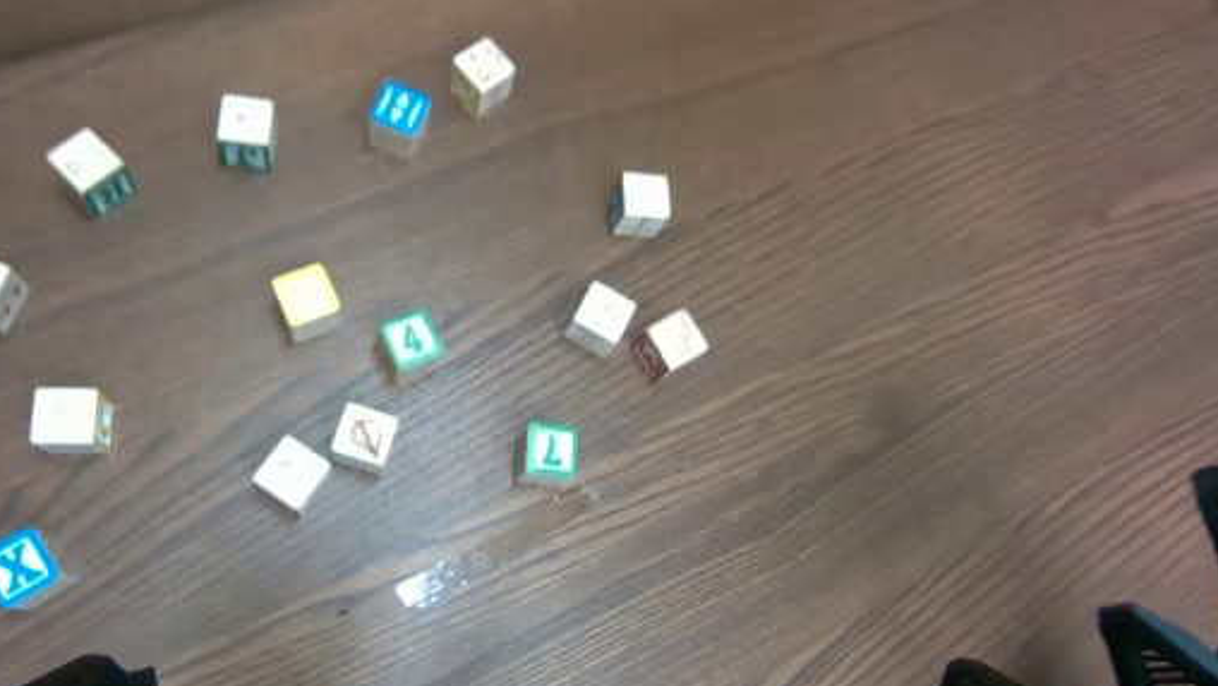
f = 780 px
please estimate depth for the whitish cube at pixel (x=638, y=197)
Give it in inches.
That's 19.8 inches.
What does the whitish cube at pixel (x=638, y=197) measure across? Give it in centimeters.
Around 3.9 centimeters, I'd say.
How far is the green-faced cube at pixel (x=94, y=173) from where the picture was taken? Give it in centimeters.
Looks like 43.6 centimeters.
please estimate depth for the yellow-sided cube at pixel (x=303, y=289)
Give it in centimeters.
Close to 44.2 centimeters.
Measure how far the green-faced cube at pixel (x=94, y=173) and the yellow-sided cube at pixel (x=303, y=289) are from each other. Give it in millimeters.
Roughly 133 millimeters in a straight line.
